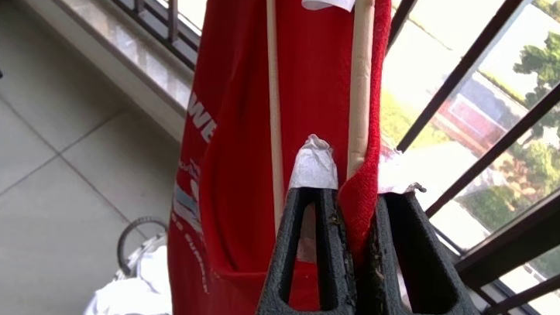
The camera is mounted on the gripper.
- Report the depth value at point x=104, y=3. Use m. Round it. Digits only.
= 1.4
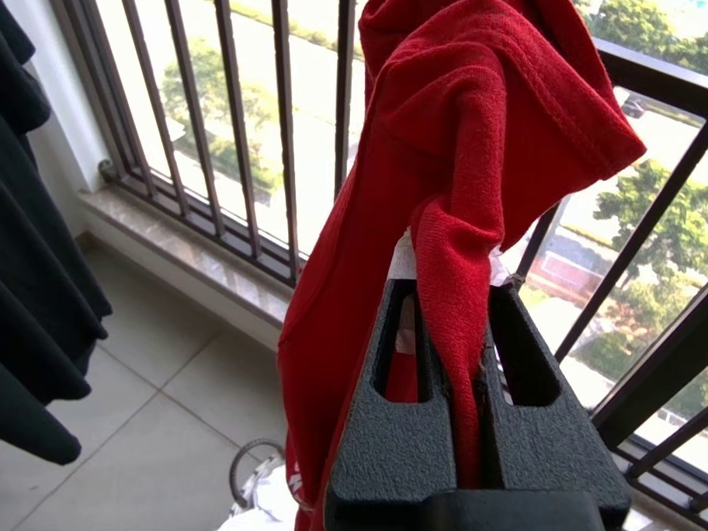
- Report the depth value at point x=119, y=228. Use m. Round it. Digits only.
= 1.5
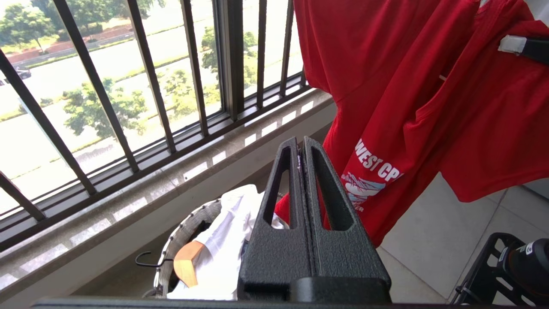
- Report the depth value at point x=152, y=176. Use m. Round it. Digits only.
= 0.9
